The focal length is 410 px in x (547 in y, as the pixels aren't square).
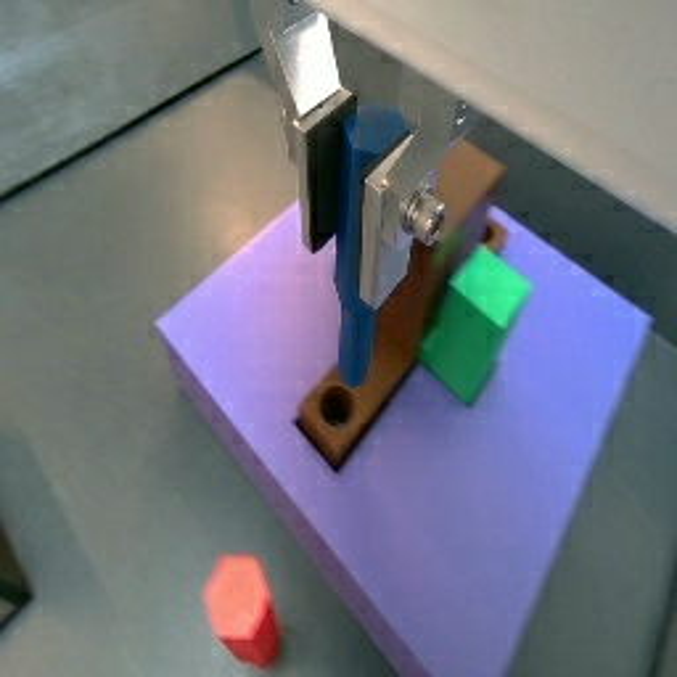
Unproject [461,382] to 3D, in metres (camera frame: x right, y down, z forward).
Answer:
(0.073, 0.018, 0.230)

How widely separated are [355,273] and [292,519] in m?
0.12

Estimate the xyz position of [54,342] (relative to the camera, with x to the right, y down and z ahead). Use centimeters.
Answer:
(-20.8, 0.2, 30.8)

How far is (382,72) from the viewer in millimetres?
417

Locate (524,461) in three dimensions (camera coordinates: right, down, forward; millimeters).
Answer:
(105, 50, 223)

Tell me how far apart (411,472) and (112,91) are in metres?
0.41

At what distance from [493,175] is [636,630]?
8.39 inches

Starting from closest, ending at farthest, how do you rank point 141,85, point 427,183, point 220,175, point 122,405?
point 427,183 < point 122,405 < point 220,175 < point 141,85

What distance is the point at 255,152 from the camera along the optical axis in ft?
1.39

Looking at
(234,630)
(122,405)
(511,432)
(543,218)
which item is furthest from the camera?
(543,218)

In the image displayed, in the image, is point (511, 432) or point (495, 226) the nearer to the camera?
point (511, 432)

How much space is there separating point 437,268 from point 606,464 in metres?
0.19

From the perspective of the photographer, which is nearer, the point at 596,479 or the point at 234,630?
the point at 234,630

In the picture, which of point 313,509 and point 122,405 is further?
point 122,405

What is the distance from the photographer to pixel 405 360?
9.32 inches

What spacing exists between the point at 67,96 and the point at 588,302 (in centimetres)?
47.5

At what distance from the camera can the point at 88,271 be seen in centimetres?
34.1

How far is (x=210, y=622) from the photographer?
22.9 centimetres

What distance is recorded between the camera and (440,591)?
19.2 cm

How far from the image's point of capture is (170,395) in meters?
0.29

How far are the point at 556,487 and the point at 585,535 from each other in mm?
71

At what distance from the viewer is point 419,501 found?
211mm

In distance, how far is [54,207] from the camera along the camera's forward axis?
0.37 m
